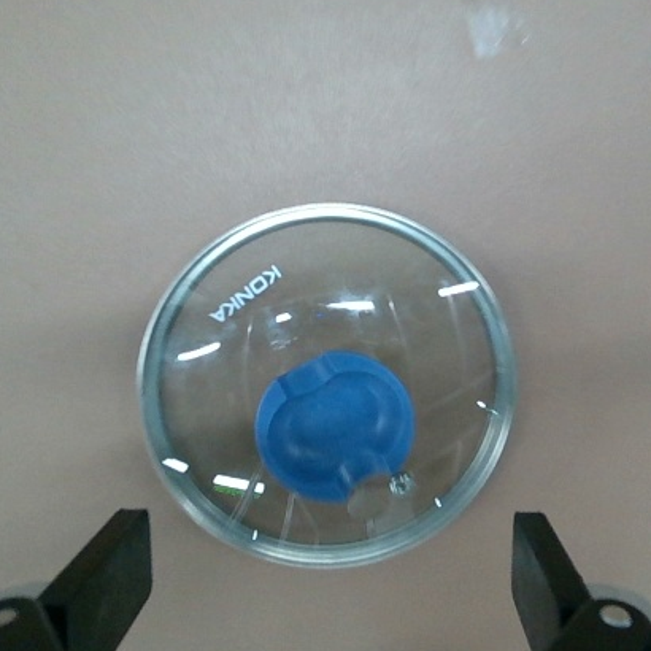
[request] Would a 24cm slot accommodate the lid widthwise?
Options: No | Yes
[reply] Yes
[request] How far does the lid lie from the point of view of this shot?
Options: 3.5cm | 12.6cm | 23.9cm | 6.7cm
[reply] 23.9cm
